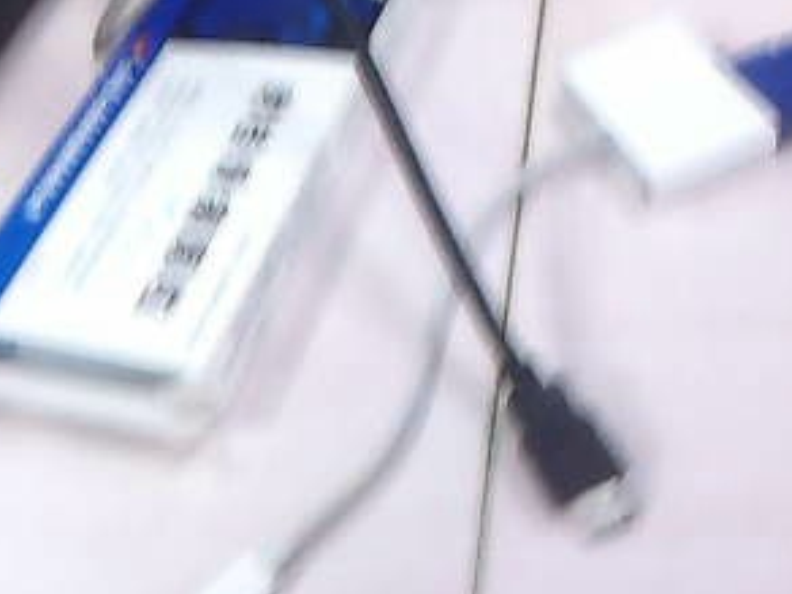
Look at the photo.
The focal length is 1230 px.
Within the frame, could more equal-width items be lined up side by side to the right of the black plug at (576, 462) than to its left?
no
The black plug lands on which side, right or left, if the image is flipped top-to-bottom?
right
